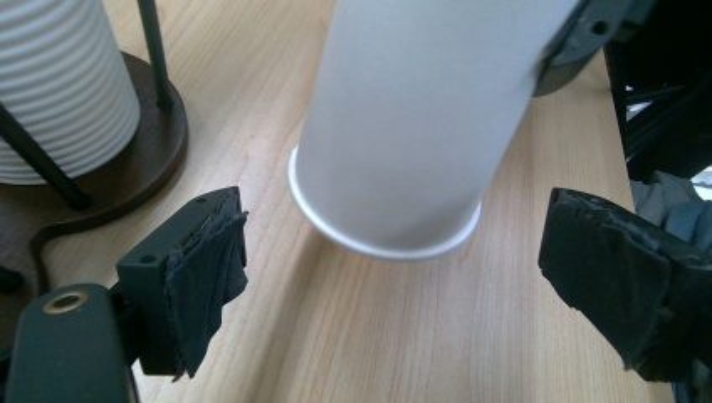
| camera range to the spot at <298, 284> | 172 mm. |
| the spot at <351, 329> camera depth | 168 mm. |
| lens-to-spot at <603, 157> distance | 276 mm. |
